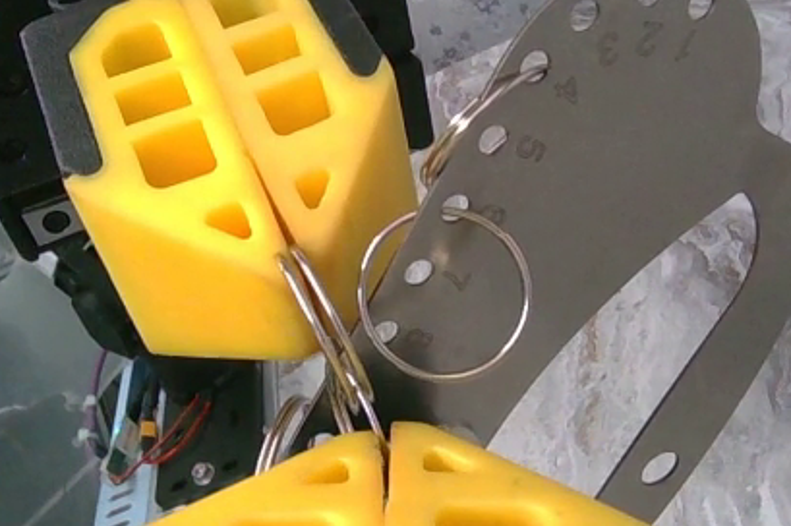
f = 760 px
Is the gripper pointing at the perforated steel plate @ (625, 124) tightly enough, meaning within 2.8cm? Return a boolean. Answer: false
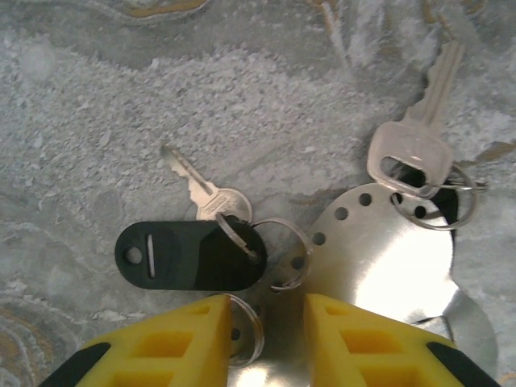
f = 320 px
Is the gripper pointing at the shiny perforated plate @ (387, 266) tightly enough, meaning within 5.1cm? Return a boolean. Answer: true
